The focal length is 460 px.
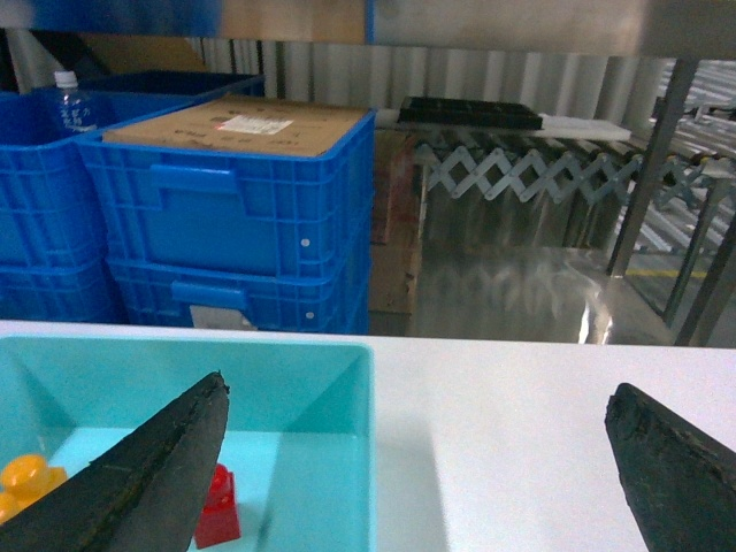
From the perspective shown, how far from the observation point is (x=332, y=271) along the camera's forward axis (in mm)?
610

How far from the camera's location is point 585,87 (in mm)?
1867

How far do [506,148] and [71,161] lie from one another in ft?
3.90

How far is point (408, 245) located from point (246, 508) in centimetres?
75.3

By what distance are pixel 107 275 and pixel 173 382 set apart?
0.34 m

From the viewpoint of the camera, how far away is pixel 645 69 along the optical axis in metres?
1.85

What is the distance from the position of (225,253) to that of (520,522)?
1.478 feet

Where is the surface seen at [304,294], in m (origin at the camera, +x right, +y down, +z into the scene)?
(-0.092, 0.008, 0.602)

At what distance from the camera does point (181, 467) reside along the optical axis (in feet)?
0.26

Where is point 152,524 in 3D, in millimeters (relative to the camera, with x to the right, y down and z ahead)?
(-35, 37, 72)

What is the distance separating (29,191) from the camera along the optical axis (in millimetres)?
546

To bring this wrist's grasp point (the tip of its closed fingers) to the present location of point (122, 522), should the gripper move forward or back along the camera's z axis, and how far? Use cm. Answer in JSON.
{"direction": "back", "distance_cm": 3.7}

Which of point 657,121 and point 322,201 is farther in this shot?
point 657,121

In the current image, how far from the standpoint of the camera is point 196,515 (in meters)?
0.09

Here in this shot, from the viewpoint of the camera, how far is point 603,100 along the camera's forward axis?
6.252ft

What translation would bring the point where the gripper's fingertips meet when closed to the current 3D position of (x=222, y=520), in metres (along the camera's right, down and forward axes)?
(-0.116, 0.140, 0.223)

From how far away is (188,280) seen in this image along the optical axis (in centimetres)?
61.8

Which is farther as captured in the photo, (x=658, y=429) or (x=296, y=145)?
(x=296, y=145)

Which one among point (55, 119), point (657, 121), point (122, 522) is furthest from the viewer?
point (657, 121)

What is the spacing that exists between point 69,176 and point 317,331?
365mm

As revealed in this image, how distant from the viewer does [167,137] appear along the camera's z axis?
61.4cm

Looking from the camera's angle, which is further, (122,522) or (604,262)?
(604,262)

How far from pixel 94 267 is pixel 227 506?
0.45m

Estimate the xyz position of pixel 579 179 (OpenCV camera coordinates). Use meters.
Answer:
(0.643, -0.344, 1.439)

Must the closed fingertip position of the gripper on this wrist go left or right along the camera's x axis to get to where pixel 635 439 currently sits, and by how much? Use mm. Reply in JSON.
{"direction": "right", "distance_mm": 42}

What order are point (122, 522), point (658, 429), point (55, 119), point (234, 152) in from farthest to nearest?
point (55, 119) > point (234, 152) > point (658, 429) > point (122, 522)

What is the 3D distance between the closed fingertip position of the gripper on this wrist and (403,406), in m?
0.38
